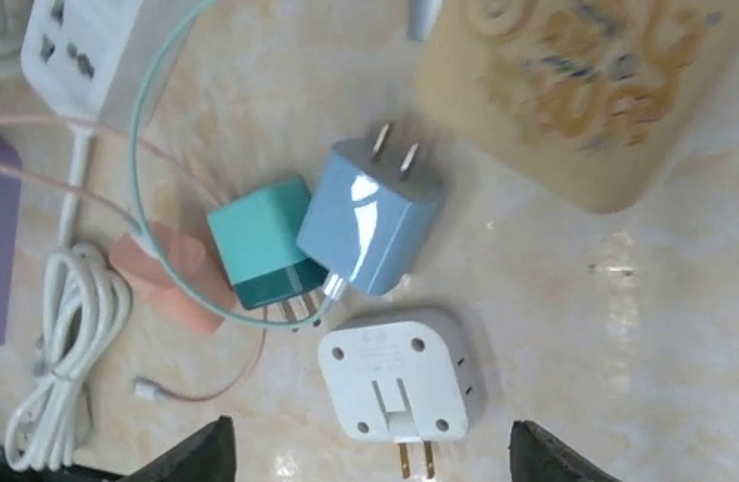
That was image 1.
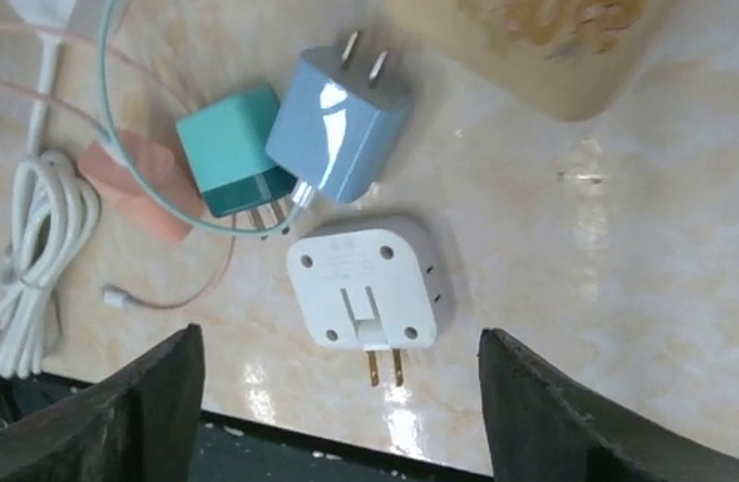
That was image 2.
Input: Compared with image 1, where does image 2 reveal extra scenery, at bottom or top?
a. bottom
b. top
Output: a.
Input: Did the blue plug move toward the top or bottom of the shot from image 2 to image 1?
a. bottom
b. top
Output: a.
